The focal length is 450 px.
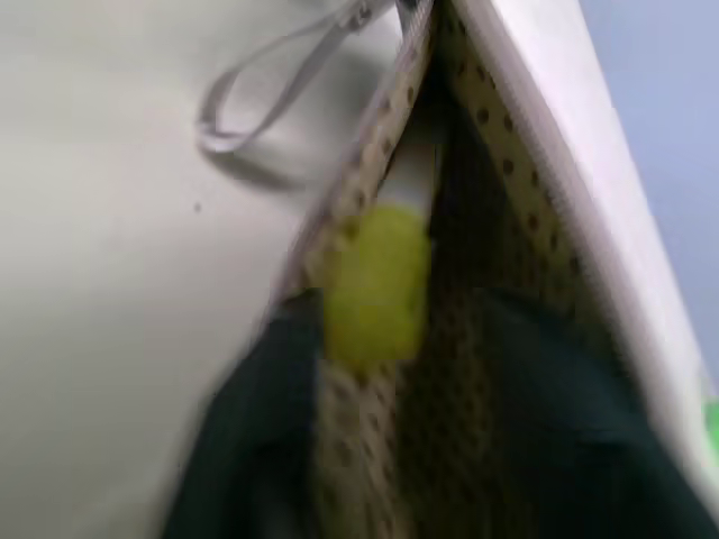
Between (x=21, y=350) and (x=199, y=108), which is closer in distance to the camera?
(x=21, y=350)

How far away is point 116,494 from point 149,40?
125mm

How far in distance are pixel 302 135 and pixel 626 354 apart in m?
0.123

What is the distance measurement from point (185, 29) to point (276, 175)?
0.055 meters

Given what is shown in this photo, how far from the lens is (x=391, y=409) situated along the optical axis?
0.111m

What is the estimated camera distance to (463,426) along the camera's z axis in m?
0.109

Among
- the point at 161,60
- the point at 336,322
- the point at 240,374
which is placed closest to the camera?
the point at 240,374

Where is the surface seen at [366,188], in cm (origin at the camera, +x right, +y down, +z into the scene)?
(0.3, -2.0, 10.7)

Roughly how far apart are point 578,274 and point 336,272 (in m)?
0.050

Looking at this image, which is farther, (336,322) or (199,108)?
(199,108)

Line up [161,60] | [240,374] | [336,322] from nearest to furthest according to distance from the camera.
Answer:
1. [240,374]
2. [336,322]
3. [161,60]

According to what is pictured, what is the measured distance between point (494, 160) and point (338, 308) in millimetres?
53

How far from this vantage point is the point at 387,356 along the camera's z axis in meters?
0.097

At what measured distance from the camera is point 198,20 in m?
0.146

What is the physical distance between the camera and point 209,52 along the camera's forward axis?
0.479 ft

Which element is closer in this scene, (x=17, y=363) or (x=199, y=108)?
(x=17, y=363)

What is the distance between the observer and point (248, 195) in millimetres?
142

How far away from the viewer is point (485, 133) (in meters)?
0.107

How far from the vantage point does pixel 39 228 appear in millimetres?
100

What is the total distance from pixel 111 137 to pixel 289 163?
5.6cm

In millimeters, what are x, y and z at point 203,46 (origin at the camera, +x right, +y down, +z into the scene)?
(-50, -74, 145)

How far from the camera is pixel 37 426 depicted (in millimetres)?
90

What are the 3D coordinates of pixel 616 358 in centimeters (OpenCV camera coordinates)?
(4.4, 1.5, 7.4)
